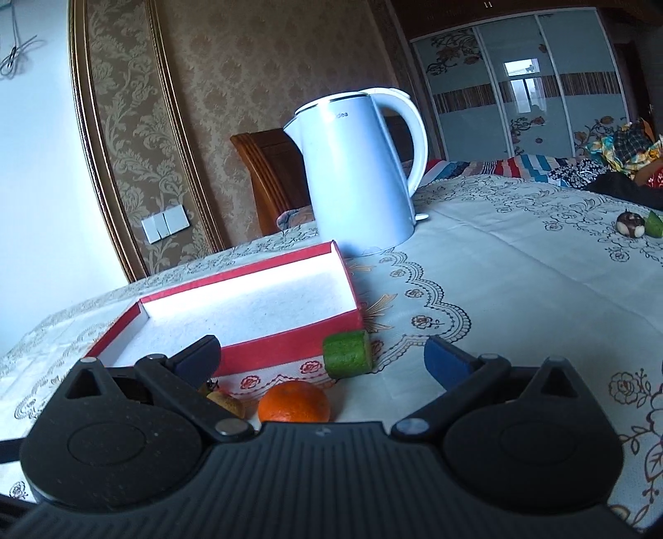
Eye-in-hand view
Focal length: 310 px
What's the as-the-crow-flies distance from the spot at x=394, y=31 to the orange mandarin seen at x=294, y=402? It's about 350.1 cm.
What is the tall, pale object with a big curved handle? It is an electric kettle.
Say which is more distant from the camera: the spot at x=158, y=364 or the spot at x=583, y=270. The spot at x=583, y=270 is more distant.
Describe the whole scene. A dark gripper reaches over a table covered with a pale, patterned cloth, where a kettle, a shallow red-edged box and a few pieces of produce sit. Behind the table are a wooden chair, patterned wallpaper and a cabinet with sliding glass-like doors. Some colourful fabric is piled on the right.
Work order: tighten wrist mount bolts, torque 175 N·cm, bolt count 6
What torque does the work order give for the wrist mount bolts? 175 N·cm
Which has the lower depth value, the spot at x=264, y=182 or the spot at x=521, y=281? The spot at x=521, y=281 is in front.
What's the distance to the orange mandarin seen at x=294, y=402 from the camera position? Approximately 16.5 cm.
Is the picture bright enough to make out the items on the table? Yes, it is bright enough.
